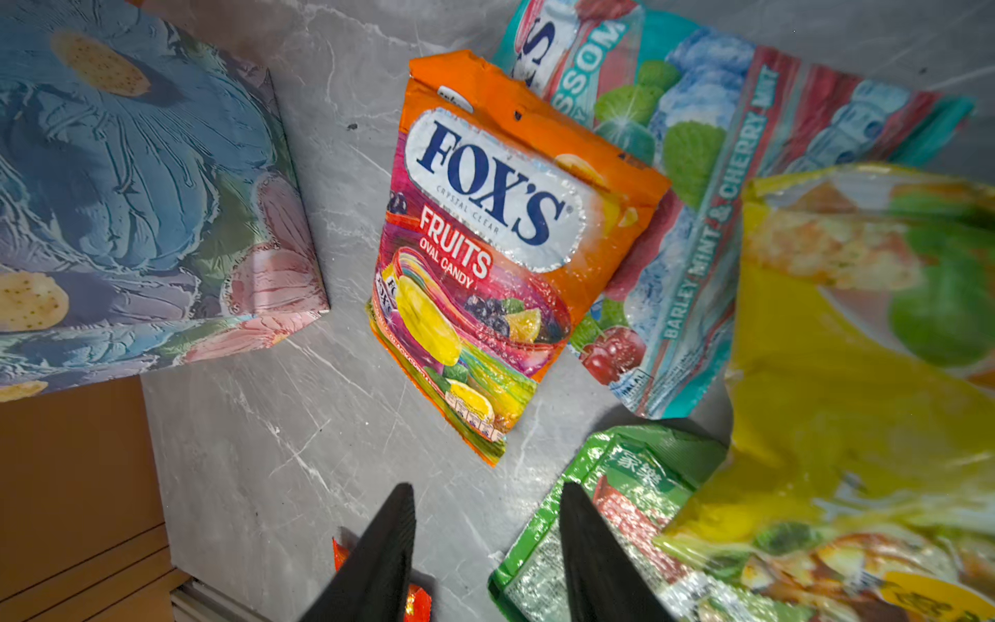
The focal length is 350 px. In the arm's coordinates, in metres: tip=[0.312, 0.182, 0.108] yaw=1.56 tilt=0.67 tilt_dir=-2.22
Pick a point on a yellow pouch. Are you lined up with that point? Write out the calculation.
Yellow pouch: pixel (861, 351)
Going straight down, the gripper lands at: (592, 397)
Error right in the image ≈ 0.080 m
Error up in the image ≈ 0.041 m
Image right, in the arm's axes = (cos(yaw), sin(yaw)) = (cos(1.56), sin(1.56)) = (0.011, 1.000)
Image up, in the arm's axes = (-sin(yaw), cos(yaw)) = (-1.000, 0.011)
Move = error right × image right + error up × image up = 0.080 × (0.011, 1.000) + 0.041 × (-1.000, 0.011) = (-0.040, 0.080) m
New position = tip + move = (0.312, 0.182) + (-0.040, 0.080) = (0.272, 0.262) m
Distance to move = √((-0.040)² + 0.080²) = 0.089 m
Lined up (within 0.02 m)? 0.089 ≥ 0.02, so no
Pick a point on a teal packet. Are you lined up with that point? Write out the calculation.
Teal packet: pixel (700, 187)
Going straight down, the gripper lands at: (592, 397)
Error right in the image ≈ 0.043 m
Error up in the image ≈ 0.084 m
Image right, in the arm's axes = (cos(yaw), sin(yaw)) = (cos(1.56), sin(1.56)) = (0.011, 1.000)
Image up, in the arm's axes = (-sin(yaw), cos(yaw)) = (-1.000, 0.011)
Move = error right × image right + error up × image up = 0.043 × (0.011, 1.000) + 0.084 × (-1.000, 0.011) = (-0.084, 0.044) m
New position = tip + move = (0.312, 0.182) + (-0.084, 0.044) = (0.228, 0.226) m
Distance to move = √((-0.084)² + 0.044²) = 0.095 m
Lined up (within 0.02 m)? 0.095 ≥ 0.02, so no
